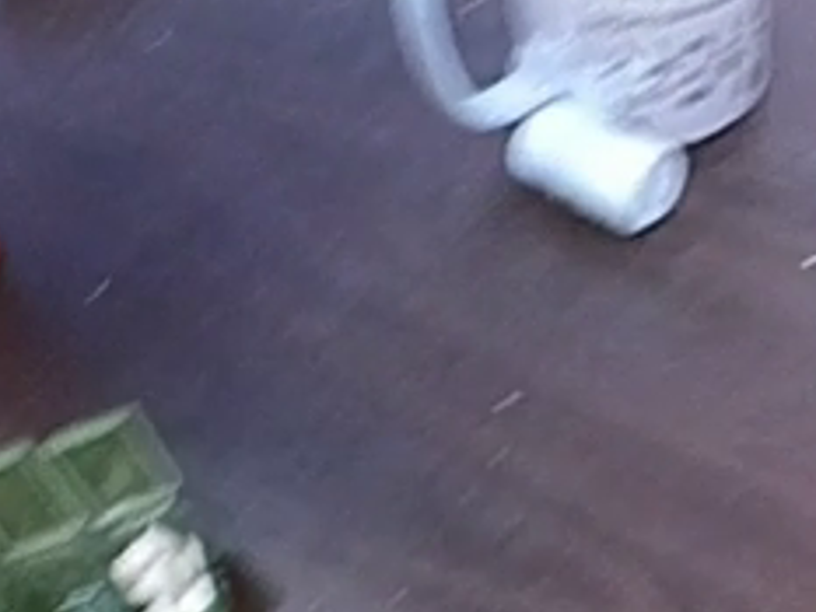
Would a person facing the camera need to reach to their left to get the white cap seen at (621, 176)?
yes
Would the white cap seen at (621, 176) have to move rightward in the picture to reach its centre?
no
